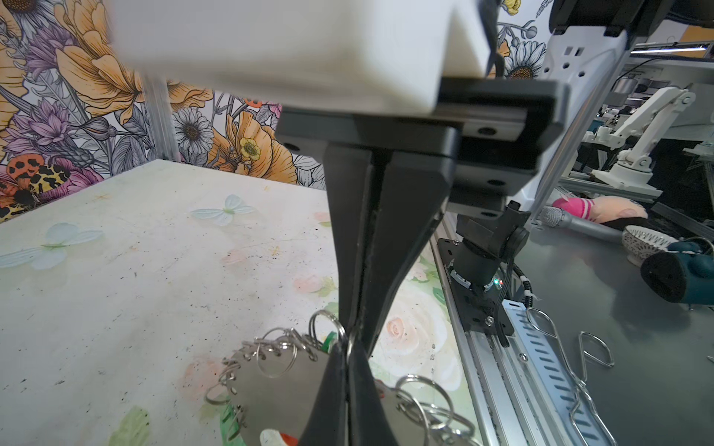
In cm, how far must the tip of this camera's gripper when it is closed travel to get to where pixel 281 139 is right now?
8.5

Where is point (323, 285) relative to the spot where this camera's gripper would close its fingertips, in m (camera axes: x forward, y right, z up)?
(0.286, -0.036, -0.050)

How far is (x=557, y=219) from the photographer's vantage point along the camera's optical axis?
2.030 feet

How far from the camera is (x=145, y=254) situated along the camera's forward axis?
383 millimetres

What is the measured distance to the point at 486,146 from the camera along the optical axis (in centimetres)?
9.3

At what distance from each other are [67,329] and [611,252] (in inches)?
37.93

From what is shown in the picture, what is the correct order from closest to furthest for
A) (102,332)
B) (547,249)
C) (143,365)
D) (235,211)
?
(143,365)
(102,332)
(235,211)
(547,249)

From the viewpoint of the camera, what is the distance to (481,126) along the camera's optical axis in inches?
3.31

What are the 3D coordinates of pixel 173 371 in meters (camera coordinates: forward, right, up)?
(0.257, -0.178, -0.150)

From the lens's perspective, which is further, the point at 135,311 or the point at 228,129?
the point at 228,129

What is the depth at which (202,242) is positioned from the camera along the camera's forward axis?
0.423 metres

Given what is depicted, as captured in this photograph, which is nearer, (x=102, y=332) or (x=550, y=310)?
(x=102, y=332)

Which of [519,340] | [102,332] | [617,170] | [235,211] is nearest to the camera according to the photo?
[102,332]

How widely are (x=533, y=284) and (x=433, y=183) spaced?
1.625 ft

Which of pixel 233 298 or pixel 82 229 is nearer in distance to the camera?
pixel 233 298

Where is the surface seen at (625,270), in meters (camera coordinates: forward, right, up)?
(0.520, 0.577, -0.109)

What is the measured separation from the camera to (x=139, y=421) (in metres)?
0.221

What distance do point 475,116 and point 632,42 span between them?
1.163ft

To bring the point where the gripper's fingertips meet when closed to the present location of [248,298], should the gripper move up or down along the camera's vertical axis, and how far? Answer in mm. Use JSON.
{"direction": "down", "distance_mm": 57}

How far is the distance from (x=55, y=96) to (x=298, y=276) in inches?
21.98

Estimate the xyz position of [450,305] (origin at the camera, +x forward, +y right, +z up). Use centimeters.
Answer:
(38.0, 15.5, -13.0)

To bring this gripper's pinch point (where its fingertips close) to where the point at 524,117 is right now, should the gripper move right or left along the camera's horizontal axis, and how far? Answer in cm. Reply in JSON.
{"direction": "right", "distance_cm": 5.6}

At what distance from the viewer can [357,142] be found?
8.8cm

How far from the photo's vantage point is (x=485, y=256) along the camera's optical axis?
0.369 m

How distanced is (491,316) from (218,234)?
0.460 meters

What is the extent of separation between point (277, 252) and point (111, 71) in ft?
1.811

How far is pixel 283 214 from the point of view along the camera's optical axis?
0.530 meters
